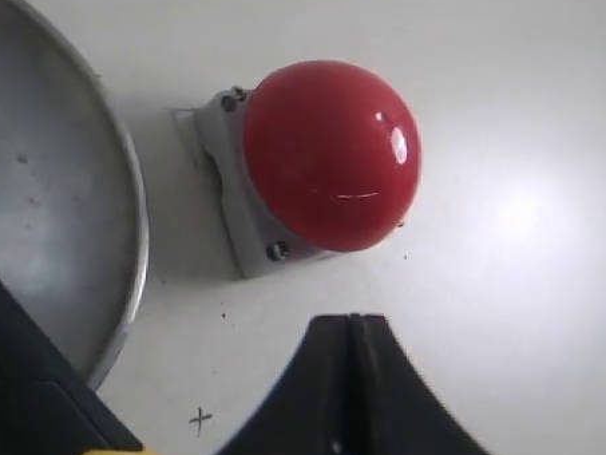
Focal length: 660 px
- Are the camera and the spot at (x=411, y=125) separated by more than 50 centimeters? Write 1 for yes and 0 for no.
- 0
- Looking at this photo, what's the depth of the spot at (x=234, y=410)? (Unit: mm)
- around 285 millimeters
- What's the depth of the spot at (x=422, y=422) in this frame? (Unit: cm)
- around 8.2 centimeters
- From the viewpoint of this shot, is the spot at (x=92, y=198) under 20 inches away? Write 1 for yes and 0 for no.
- 1
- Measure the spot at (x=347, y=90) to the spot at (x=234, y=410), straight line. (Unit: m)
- around 0.142 meters
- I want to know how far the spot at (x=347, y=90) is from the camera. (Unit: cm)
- around 27.2 centimeters
